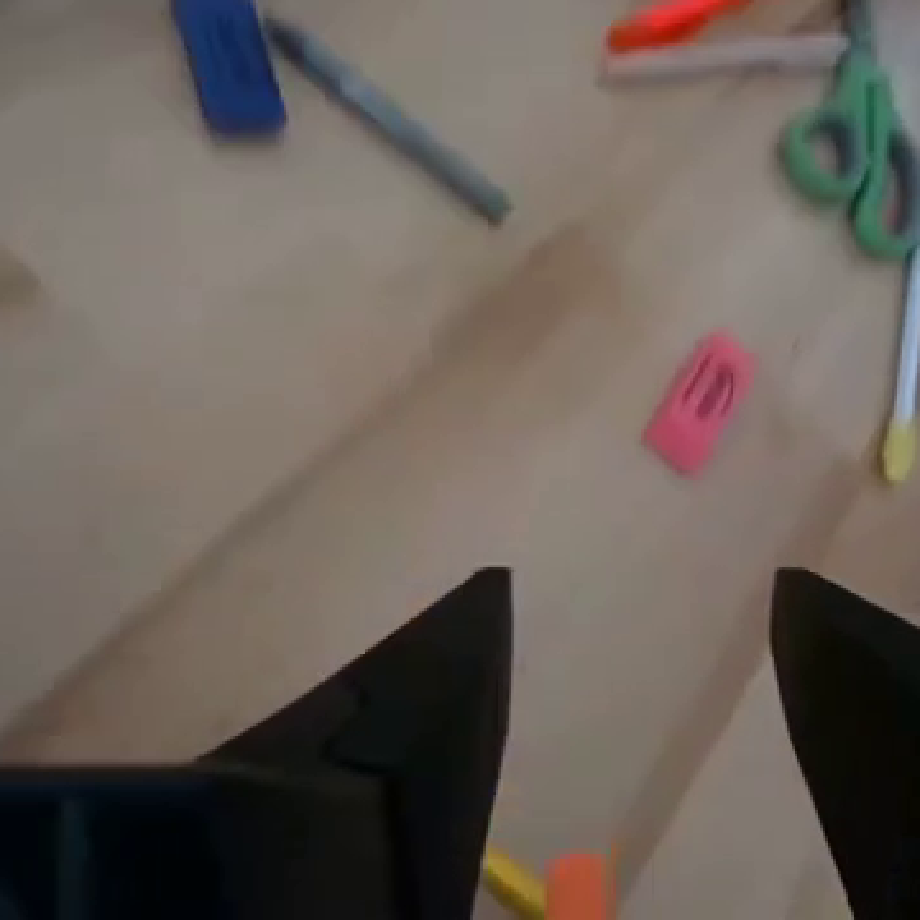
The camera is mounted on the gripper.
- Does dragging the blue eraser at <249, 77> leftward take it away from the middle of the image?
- Yes
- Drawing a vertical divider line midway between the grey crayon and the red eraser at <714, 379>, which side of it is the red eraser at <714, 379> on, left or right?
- Right
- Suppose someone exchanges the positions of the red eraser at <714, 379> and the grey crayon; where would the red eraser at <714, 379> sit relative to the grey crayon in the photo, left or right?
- Left
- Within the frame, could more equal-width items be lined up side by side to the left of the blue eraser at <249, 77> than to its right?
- No
